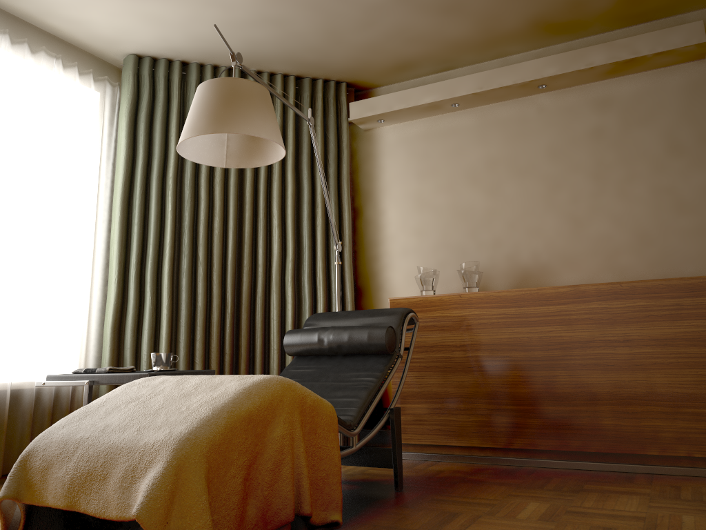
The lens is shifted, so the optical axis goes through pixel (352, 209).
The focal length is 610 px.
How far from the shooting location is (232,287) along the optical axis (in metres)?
3.79

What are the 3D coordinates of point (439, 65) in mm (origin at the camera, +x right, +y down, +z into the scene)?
(589, -981, 4146)

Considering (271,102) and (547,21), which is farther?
(547,21)

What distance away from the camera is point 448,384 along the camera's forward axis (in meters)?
3.35

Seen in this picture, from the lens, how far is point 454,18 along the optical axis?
356cm

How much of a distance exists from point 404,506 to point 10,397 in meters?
2.06

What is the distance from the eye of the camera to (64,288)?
341 centimetres

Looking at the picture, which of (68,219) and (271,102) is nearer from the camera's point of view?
(271,102)

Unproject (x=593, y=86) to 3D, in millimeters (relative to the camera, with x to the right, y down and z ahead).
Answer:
(1477, -758, 3742)

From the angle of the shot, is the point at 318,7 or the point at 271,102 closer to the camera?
the point at 271,102

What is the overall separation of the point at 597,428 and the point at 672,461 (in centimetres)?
34

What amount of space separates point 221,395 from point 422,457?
1.91 m

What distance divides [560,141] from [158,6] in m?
2.50

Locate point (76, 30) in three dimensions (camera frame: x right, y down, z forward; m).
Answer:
(-1.64, -1.06, 3.60)

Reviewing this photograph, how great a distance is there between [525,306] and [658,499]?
3.64 ft

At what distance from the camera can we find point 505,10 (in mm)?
3496

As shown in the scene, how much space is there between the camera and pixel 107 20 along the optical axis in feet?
11.5

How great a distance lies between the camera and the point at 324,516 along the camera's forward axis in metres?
2.01

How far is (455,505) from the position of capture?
92.0 inches

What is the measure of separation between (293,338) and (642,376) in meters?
1.69

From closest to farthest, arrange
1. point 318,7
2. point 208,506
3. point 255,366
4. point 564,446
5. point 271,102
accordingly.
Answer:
point 208,506 < point 271,102 < point 564,446 < point 318,7 < point 255,366

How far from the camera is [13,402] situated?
308 centimetres

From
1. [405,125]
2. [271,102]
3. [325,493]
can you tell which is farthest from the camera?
[405,125]
